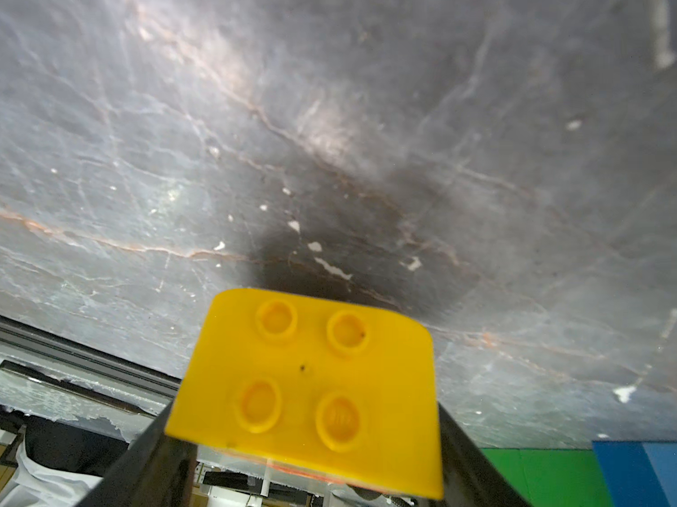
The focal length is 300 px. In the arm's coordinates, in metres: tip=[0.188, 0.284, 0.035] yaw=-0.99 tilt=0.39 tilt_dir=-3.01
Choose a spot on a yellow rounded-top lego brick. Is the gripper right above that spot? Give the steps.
Yellow rounded-top lego brick: pixel (307, 388)
Where the gripper would land: (319, 320)
Gap right in the image ≈ 0.001 m
Gap up in the image ≈ 0.035 m (as if seen from straight overhead; perspective puts the point's pixel below the landing spot)
Image right, in the arm's axes = (cos(yaw), sin(yaw)) = (cos(-0.99), sin(-0.99)) = (0.549, -0.836)
Image up, in the arm's axes = (-sin(yaw), cos(yaw)) = (0.836, 0.549)
Move = gap right · image right + gap up · image up = 0.001 · (0.549, -0.836) + 0.035 · (0.836, 0.549) = (0.030, 0.018) m
New position = tip + move = (0.188, 0.284) + (0.030, 0.018) = (0.218, 0.302) m
Length of the move = √(0.030² + 0.018²) = 0.035 m
Lined up (within 0.02 m)? 0.035 ≥ 0.02, so no
